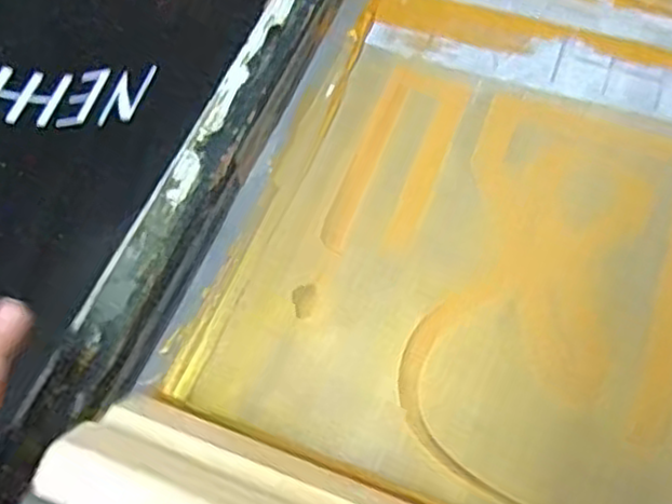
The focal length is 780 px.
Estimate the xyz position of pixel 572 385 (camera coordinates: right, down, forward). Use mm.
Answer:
(125, 70, 430)

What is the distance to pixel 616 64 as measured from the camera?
0.542 meters

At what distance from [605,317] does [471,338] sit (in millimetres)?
75

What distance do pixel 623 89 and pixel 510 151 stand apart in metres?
0.097

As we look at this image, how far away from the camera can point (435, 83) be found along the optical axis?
534 millimetres

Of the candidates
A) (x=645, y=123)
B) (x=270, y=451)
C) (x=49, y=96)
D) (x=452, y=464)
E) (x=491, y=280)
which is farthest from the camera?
(x=49, y=96)

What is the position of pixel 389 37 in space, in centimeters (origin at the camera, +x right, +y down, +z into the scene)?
(3.8, -15.4, 55.3)

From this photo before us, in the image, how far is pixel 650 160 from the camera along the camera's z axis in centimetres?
50.1

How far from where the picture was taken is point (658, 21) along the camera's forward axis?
1.847 feet

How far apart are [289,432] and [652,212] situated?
254 millimetres

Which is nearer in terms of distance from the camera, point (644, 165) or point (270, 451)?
point (270, 451)

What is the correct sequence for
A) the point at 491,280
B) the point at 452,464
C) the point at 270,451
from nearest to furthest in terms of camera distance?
the point at 270,451 → the point at 452,464 → the point at 491,280

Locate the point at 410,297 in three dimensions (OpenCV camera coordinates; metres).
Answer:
(0.042, 0.026, 0.458)

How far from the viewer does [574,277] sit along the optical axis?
0.461 m

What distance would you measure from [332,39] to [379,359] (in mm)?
240

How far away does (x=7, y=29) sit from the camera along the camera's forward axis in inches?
28.21

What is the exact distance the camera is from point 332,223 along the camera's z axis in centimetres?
48.1

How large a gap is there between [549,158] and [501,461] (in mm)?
197

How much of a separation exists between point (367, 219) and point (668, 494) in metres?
0.213

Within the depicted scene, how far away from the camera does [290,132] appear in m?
0.513

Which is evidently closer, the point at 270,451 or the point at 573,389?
the point at 270,451

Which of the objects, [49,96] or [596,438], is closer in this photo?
[596,438]

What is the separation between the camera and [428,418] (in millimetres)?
422
